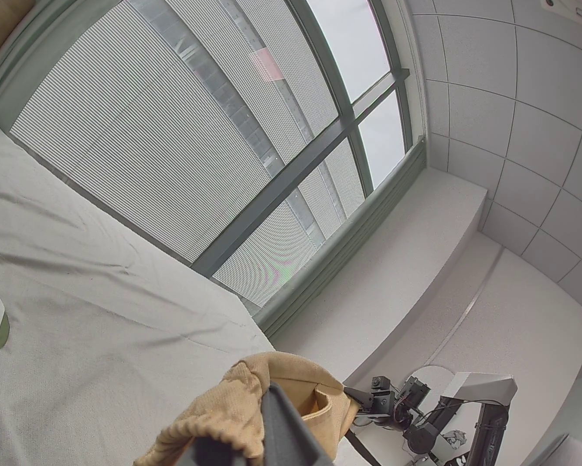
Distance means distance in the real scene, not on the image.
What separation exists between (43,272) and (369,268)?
2.324 m

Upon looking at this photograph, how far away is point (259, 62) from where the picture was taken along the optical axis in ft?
3.840

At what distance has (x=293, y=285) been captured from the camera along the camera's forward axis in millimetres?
1926

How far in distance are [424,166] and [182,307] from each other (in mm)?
2953

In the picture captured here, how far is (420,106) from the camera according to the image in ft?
6.787

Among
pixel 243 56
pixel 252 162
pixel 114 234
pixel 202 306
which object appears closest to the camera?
pixel 114 234

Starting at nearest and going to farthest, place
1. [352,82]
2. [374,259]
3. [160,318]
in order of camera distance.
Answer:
[160,318]
[352,82]
[374,259]

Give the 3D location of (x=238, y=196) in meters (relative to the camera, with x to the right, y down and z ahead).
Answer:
(-0.346, -0.249, 1.483)

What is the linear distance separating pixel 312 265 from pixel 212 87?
1.506 metres

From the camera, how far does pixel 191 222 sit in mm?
1324

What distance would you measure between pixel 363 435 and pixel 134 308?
267.5 centimetres

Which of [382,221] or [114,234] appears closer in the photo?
[114,234]

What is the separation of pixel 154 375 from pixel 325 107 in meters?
1.862

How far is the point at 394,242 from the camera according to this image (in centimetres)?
226.4

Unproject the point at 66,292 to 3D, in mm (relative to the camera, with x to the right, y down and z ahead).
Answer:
(-460, 111, 313)

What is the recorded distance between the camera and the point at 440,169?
2.492 metres

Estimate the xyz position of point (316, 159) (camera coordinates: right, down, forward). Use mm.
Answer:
(189, -526, 1609)

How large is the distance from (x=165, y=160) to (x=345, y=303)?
6.198ft

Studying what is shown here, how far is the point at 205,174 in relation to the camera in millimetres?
1260

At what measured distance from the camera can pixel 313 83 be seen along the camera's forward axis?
57.81 inches

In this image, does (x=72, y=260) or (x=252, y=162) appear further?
(x=252, y=162)

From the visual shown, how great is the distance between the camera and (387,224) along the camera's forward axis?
239.7 centimetres

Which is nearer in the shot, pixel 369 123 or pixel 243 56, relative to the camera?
pixel 243 56
